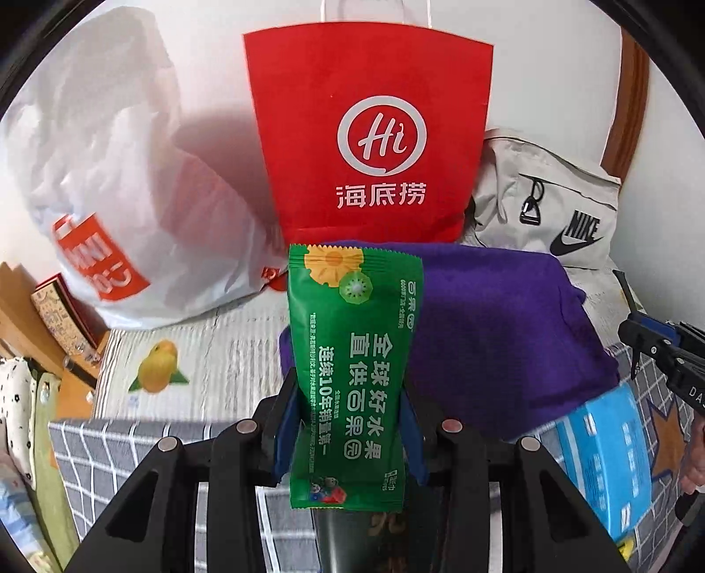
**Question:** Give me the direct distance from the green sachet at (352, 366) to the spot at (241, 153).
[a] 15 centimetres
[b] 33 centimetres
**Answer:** b

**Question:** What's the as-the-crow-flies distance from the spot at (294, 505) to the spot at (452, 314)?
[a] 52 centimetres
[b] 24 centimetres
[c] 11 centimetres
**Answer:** b

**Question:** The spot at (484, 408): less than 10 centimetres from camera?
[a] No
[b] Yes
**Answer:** a

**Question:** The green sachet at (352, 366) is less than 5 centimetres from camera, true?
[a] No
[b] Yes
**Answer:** a

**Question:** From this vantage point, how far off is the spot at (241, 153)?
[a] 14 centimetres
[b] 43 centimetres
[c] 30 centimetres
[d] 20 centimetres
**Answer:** c

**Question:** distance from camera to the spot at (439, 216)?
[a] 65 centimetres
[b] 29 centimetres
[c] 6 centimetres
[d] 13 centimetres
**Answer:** b

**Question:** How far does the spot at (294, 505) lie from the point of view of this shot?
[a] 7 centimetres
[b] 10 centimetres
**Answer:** b

